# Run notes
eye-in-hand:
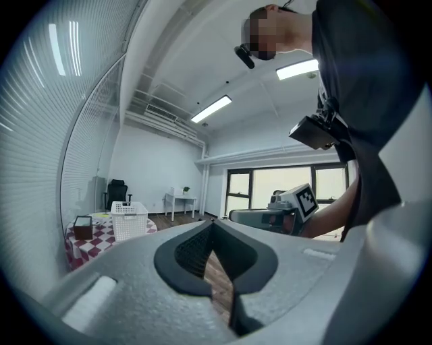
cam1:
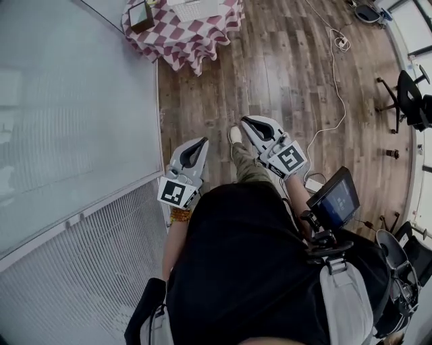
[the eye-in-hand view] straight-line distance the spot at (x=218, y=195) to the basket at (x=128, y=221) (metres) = 3.23
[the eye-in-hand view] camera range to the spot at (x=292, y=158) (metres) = 2.36
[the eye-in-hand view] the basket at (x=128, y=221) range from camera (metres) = 0.54
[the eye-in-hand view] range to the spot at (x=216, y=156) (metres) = 3.28
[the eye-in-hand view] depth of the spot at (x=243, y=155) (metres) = 2.81
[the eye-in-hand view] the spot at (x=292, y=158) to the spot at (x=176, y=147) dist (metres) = 3.79
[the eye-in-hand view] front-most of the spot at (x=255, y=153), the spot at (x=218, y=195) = spot at (x=255, y=153)
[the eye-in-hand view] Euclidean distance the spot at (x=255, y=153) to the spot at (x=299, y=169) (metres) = 1.33
